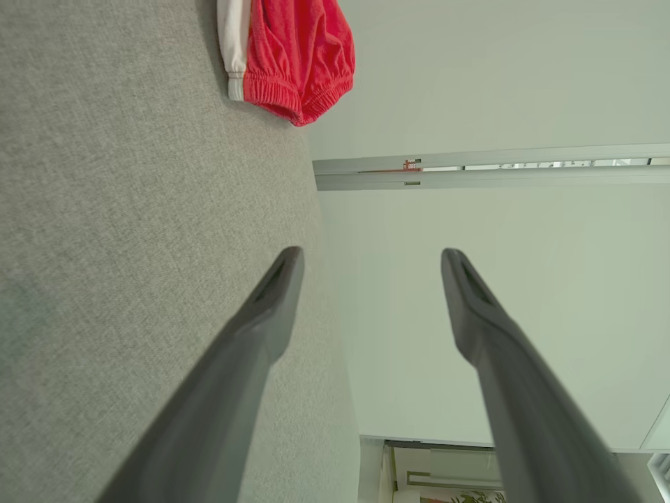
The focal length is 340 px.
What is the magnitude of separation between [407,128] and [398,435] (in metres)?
1.017

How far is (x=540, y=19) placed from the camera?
21.05 inches

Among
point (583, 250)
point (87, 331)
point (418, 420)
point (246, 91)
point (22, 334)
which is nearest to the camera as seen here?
point (22, 334)

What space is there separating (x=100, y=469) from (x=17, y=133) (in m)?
0.141

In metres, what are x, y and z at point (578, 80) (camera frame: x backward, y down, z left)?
(-0.565, -0.313, -0.446)

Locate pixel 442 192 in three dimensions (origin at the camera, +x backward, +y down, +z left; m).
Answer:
(-0.728, -0.131, -0.239)

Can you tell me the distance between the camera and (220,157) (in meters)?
0.224

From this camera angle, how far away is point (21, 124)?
0.391ft

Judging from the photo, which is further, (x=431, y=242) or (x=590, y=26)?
(x=431, y=242)

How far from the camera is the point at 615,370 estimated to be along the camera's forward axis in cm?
86.8

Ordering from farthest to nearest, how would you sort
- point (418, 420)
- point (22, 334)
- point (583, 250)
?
point (418, 420) → point (583, 250) → point (22, 334)

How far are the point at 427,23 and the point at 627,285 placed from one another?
2.430 feet

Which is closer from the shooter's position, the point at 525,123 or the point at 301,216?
the point at 301,216

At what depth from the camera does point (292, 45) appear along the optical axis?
24.0cm

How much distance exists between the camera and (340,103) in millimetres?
682

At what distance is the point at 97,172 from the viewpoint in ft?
0.481

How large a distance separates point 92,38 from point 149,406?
17.0 centimetres

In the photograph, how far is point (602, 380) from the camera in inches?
35.22

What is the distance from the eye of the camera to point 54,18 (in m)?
0.127

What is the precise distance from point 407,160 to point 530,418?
700mm

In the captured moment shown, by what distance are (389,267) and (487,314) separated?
2.559 feet

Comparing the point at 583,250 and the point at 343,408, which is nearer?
the point at 343,408

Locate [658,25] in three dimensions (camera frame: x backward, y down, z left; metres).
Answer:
(-0.491, -0.382, -0.545)
